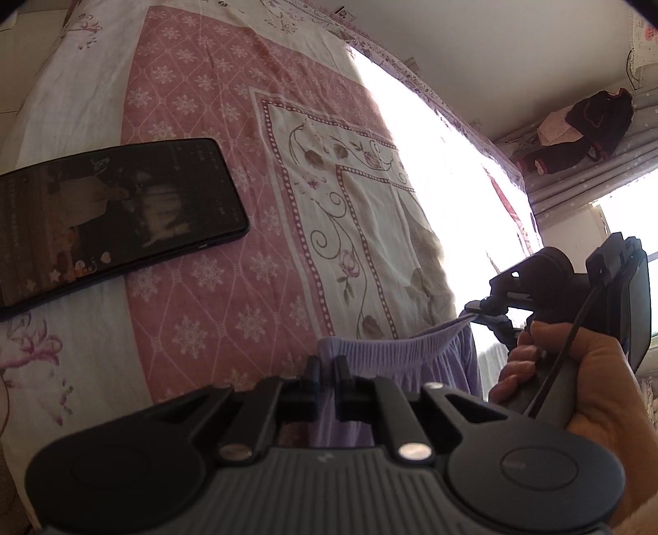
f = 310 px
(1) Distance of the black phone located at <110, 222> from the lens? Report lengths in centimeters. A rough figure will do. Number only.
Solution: 12
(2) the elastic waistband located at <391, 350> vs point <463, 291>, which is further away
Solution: point <463, 291>
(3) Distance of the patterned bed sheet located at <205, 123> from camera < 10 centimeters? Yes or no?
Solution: no
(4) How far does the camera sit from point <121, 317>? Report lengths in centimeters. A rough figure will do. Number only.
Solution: 13
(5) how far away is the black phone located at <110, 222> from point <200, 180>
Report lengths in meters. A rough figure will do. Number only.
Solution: 0.06
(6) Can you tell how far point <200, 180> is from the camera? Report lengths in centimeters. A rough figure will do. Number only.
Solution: 17
